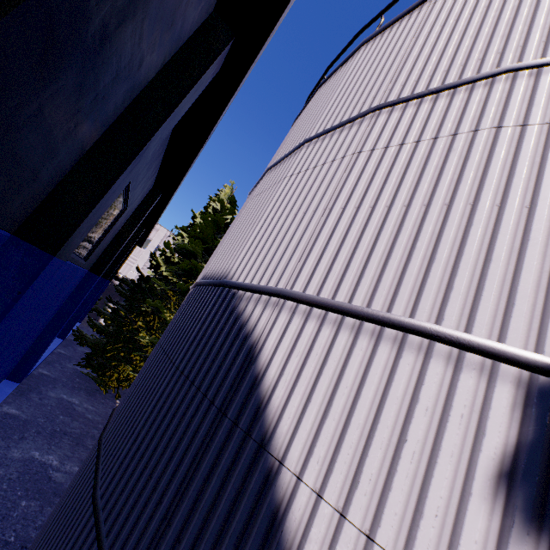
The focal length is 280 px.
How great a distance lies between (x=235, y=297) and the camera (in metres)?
3.79

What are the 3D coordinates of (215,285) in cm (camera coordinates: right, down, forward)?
(-98, 18, 450)

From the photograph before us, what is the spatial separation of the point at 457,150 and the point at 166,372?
14.8 ft

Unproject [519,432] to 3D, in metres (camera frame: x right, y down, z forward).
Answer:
(1.42, 0.92, 1.60)

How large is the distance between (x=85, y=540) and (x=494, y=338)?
458 centimetres

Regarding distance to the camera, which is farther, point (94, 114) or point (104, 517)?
point (94, 114)

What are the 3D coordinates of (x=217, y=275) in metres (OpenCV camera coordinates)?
(-0.99, 0.01, 4.76)

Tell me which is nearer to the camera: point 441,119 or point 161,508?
point 161,508

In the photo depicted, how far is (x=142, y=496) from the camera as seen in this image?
9.33 feet

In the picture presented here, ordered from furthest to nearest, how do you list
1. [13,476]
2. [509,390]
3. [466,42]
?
[13,476], [466,42], [509,390]

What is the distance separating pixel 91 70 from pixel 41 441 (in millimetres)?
10626

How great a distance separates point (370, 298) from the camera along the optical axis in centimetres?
247

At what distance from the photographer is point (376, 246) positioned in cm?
273

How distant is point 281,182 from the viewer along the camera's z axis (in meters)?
4.92

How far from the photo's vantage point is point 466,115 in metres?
2.97

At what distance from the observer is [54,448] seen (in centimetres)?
848

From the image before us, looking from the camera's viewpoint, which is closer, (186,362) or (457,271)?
(457,271)

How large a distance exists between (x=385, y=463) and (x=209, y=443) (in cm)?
162

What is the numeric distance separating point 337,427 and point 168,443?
2038 mm

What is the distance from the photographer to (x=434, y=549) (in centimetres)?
152

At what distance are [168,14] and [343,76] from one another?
3.80 metres

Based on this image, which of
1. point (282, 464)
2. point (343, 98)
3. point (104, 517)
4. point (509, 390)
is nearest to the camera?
point (509, 390)

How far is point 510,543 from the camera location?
55.7 inches
